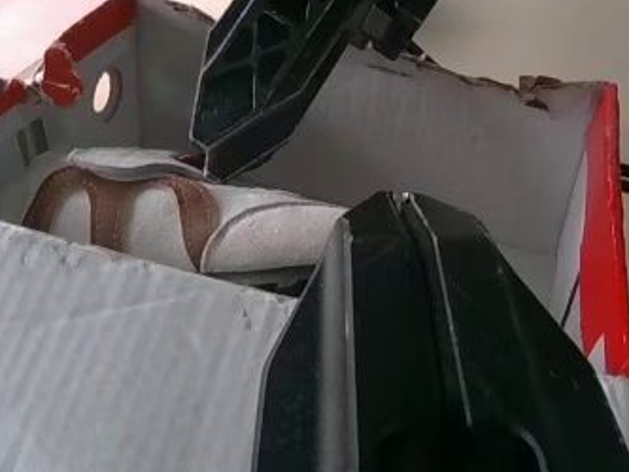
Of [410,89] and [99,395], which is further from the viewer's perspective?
[410,89]

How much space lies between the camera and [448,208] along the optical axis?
3.25 inches

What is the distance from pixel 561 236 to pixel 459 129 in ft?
0.179

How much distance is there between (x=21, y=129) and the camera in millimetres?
227

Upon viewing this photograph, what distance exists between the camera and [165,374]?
0.137 metres

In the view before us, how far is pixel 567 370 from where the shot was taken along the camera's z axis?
0.209ft

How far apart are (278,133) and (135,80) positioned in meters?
0.107

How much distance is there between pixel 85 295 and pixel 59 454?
2.9 cm

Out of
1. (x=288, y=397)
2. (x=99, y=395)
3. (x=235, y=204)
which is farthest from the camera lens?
(x=235, y=204)

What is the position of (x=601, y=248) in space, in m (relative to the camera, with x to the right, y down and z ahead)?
(0.074, 0.003, 0.189)

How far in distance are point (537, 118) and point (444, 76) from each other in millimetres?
35

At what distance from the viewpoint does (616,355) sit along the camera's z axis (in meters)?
0.150

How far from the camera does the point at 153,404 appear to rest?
135 millimetres

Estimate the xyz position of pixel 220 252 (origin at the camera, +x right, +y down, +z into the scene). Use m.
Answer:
(-0.023, 0.004, 0.187)

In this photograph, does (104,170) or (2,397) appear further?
(104,170)

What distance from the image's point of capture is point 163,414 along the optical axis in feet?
0.441

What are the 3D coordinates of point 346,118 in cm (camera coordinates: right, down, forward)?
(1.2, -4.3, 26.9)

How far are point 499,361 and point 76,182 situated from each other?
0.556 ft

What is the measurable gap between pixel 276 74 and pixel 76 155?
7.3 centimetres

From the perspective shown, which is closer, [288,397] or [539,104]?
[288,397]

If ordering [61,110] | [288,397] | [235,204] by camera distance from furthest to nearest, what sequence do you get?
[61,110], [235,204], [288,397]

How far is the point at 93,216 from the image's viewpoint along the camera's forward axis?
20.2 centimetres

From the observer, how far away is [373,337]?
64mm
